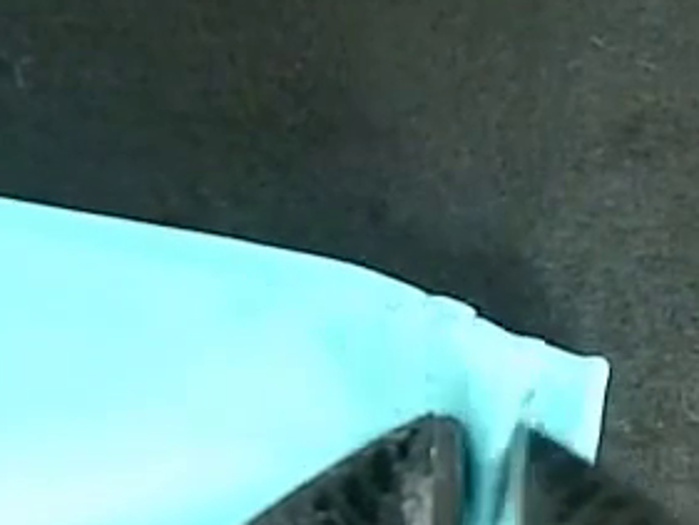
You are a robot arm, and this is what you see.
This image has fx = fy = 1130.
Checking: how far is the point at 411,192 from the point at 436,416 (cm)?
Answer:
4.4
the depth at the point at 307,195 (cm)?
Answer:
16.8
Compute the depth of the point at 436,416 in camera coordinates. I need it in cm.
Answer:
13.5
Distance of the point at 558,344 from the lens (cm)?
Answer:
17.0
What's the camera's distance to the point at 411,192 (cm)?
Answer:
16.8
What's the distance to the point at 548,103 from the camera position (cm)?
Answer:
16.7
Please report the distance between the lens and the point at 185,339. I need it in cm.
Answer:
15.1
